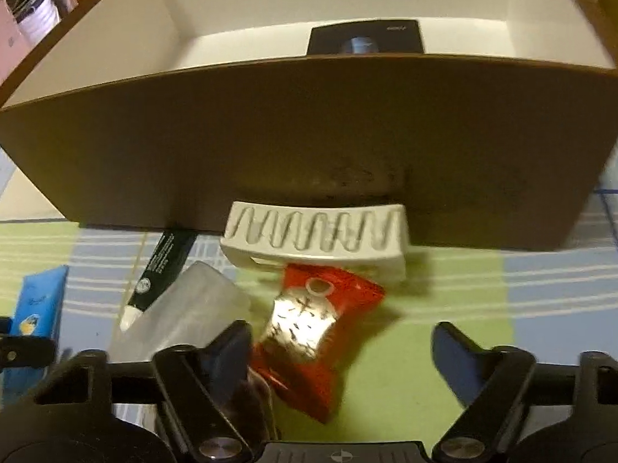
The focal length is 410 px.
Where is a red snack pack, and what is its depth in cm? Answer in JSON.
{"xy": [303, 345], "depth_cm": 17.0}
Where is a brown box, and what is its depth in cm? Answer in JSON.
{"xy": [175, 99], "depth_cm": 14.9}
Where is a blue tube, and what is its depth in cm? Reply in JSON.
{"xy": [40, 298], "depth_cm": 22.8}
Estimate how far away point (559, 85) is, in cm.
11.8
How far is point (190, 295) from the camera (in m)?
0.191
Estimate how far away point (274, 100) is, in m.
0.145
